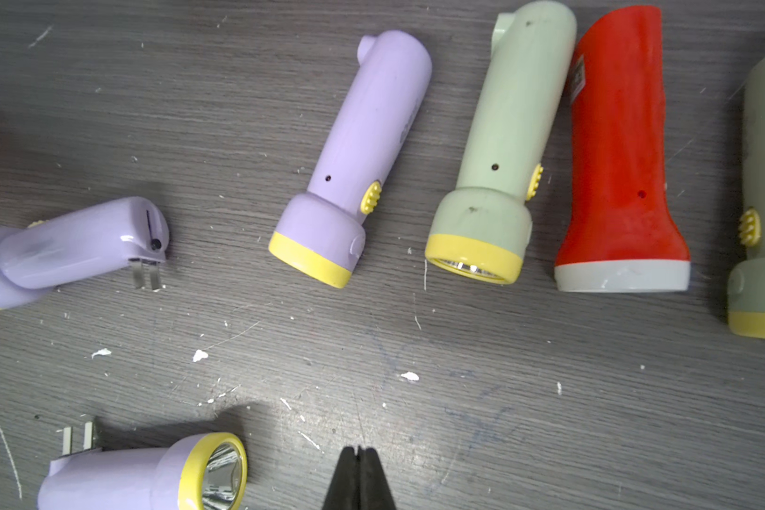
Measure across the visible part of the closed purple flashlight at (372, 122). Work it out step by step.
True size: about 11.7 cm
Edge pixels: (304, 272), (412, 36)
Size in pixels = sqrt((412 - 304)^2 + (272 - 36)^2) = 260 px
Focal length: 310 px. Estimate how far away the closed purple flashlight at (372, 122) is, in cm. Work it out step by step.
Distance = focal length * true size / size in pixels = 310 * 11.7 / 260 = 13.9 cm
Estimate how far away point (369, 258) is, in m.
0.19
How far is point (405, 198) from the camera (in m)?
0.18
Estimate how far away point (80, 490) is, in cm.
18.2
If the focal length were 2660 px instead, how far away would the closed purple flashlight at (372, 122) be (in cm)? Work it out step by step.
Distance = focal length * true size / size in pixels = 2660 * 11.7 / 260 = 119.7 cm
